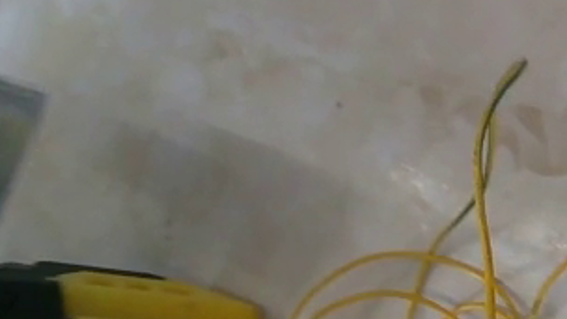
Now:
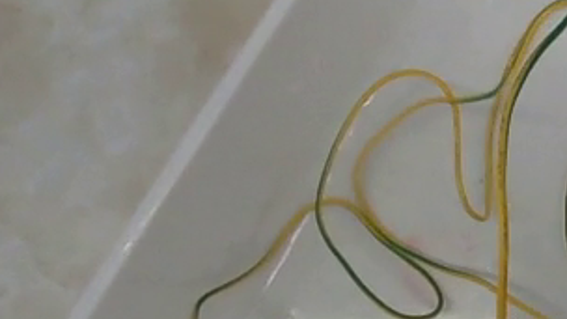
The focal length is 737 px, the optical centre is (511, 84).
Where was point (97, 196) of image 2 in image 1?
out of view
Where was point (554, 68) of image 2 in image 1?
out of view
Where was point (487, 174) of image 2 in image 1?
out of view
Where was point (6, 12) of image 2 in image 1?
out of view
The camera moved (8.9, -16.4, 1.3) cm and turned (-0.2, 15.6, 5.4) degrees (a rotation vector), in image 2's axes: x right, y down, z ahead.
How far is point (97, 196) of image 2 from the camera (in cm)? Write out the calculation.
Match in image 1: out of view, so can't triangulate
Estimated depth ≈ 25.5 cm
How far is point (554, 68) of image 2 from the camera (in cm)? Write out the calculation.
Match in image 1: out of view, so can't triangulate
Estimated depth ≈ 25.1 cm
